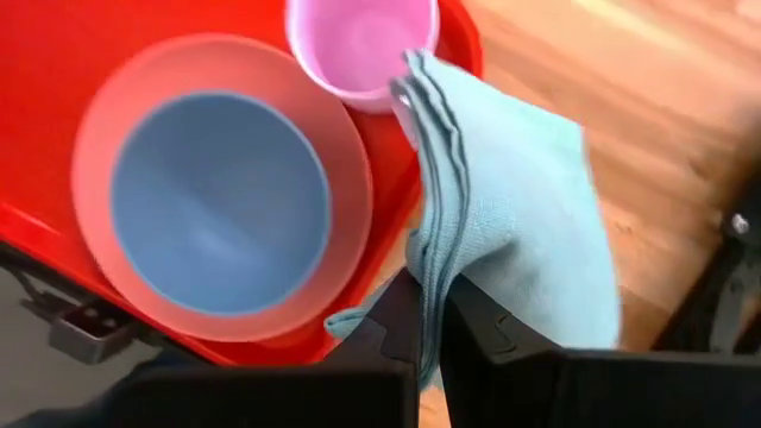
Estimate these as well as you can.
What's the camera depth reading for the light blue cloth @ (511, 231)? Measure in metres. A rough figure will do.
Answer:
0.10
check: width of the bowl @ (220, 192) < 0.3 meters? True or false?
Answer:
true
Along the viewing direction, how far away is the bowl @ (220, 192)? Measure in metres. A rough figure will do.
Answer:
0.32
